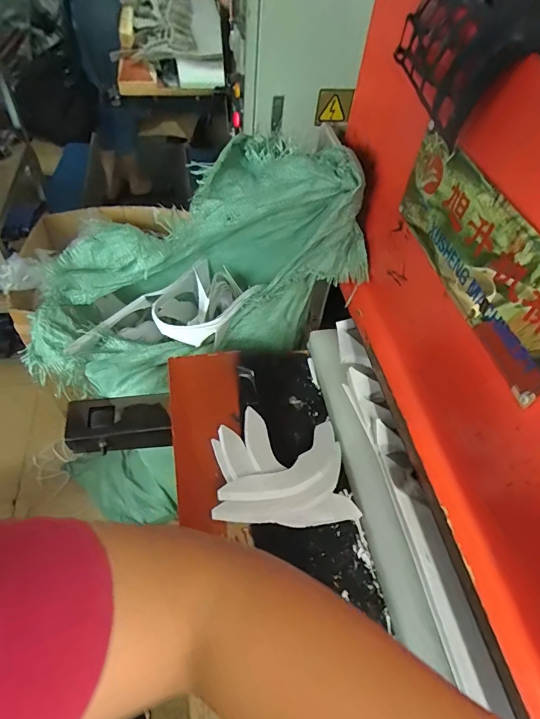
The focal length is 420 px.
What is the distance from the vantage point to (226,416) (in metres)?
0.57

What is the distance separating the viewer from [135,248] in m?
0.59

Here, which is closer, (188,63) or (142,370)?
(142,370)

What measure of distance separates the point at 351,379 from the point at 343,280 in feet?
0.47

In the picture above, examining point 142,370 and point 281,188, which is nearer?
point 281,188

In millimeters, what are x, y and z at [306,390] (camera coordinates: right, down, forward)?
(55, 47, 636)

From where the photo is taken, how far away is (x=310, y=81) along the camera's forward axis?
34.88 inches

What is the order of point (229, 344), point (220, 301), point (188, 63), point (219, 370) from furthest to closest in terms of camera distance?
point (188, 63)
point (220, 301)
point (229, 344)
point (219, 370)

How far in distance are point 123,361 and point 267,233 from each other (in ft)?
0.99

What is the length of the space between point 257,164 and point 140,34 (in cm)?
118.9

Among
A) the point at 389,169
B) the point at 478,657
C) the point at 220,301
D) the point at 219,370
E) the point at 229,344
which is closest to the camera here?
the point at 478,657

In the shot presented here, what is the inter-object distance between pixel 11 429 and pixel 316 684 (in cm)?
192.9

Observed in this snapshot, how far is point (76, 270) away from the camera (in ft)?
2.05

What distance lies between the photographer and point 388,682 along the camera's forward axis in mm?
215

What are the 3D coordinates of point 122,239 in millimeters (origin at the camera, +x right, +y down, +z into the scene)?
(-210, -171, 599)

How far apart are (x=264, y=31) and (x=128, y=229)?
1.710 feet

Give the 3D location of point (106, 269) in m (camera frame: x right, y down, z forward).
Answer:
(-0.243, -0.134, 0.625)

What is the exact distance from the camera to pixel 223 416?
0.57 metres

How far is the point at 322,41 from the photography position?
82.9 cm

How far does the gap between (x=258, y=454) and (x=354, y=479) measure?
0.13 m

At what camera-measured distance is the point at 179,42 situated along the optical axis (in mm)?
1321

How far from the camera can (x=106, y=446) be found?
0.59m
